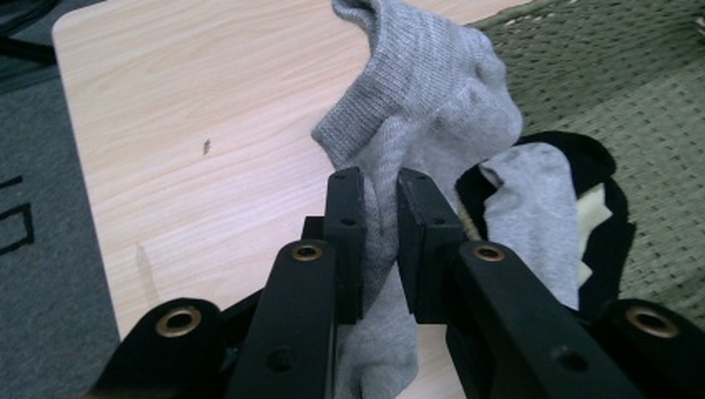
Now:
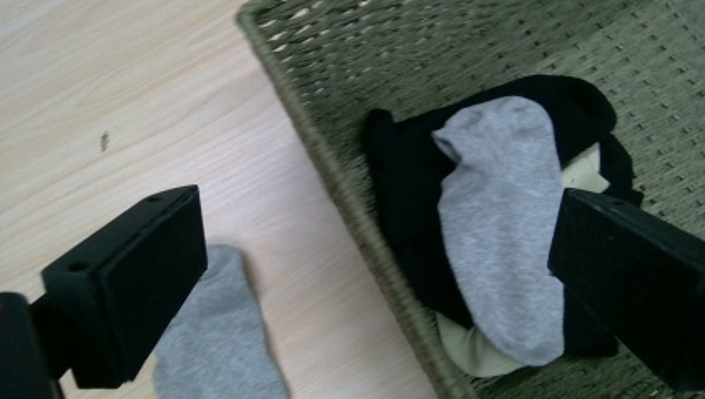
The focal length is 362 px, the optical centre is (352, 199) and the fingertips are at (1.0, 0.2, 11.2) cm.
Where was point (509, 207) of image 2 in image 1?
[538, 222]
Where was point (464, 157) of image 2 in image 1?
[505, 182]
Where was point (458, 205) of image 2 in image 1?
[500, 216]
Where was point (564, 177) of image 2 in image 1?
[579, 204]
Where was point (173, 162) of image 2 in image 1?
[263, 168]
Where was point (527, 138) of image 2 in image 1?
[551, 174]
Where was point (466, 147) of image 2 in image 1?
[506, 175]
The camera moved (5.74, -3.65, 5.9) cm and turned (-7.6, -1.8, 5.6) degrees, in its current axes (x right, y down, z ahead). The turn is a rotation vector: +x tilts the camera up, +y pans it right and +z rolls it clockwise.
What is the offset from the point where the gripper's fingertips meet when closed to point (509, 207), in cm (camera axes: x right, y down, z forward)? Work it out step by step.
Same point in image 1: (538, 222)
Lens distortion: small
Corrected for the turn = (538, 222) rotated by (7.6, 1.8, -5.6) degrees = (552, 155)
Parallax in y = 155 − 207 = -52 px
Pixels from centre = 155 − 199 = -44 px
Depth = (focal length × move down − pixels from centre × move ahead) / parallax = (362 × (-3.65) − (-44) × 5.9) / (-52) = (-1321.3 − (-259.6)) / (-52) = -1061.7 / (-52) = 20.4 cm
Right of the camera = (x − centre x) × depth / focal length = (509 − 352) × 20.4 / 362 = 8.8 cm
Down from the camera = (y − centre y) × depth / focal length = (207 − 199) × 20.4 / 362 = 0.5 cm
Offset = (right, down, depth) − fingertips = (8.8, 0.5, 20.4) − (1.0, 0.2, 11.2) = (7.8, 0.3, 9.2) cm
Between the fingers? no
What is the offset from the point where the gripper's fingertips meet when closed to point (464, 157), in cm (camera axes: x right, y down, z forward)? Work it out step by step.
Same point in image 1: (505, 182)
Lens distortion: small
Corrected for the turn = (505, 182) rotated by (7.6, 1.8, -5.6) degrees = (517, 117)
Parallax in x = 517 − 464 = 53 px
Pixels from centre = 517 − 352 = 165 px
Depth = (focal length × move right − pixels from centre × move ahead) / parallax = (362 × 5.74 − 165 × 5.9) / 53 = (2077.88 − 973.5) / 53 = 1104.38 / 53 = 20.8 cm
Right of the camera = (x − centre x) × depth / focal length = (464 − 352) × 20.8 / 362 = 6.4 cm
Down from the camera = (y − centre y) × depth / focal length = (157 − 199) × 20.8 / 362 = -2.4 cm
Offset = (right, down, depth) − fingertips = (6.4, -2.4, 20.8) − (1.0, 0.2, 11.2) = (5.4, -2.6, 9.6) cm
Between the fingers? no
